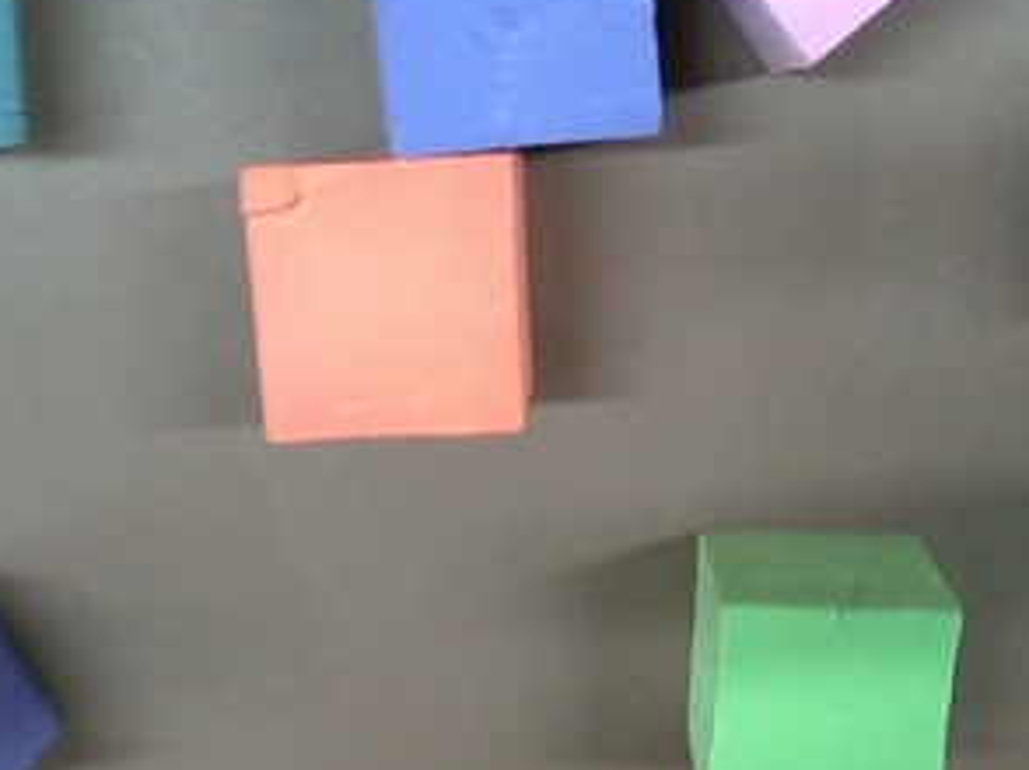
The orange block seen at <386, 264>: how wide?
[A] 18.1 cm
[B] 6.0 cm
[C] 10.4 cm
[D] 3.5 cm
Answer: [B] 6.0 cm
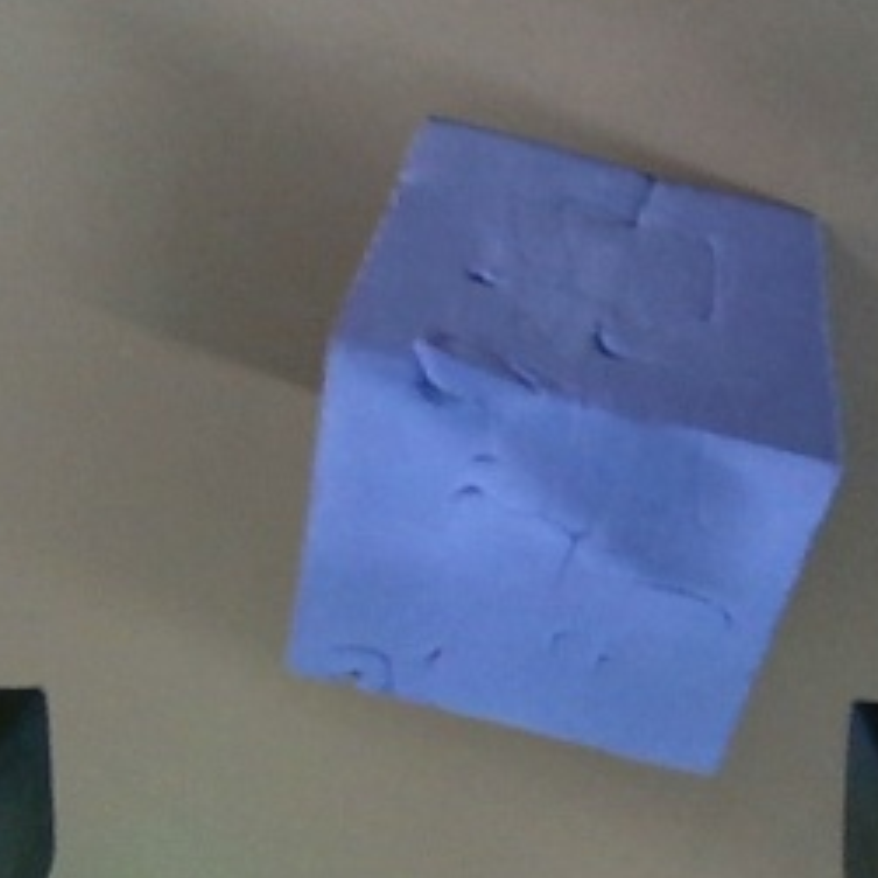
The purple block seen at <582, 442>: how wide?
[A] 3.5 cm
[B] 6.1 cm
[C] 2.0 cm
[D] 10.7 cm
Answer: [B] 6.1 cm
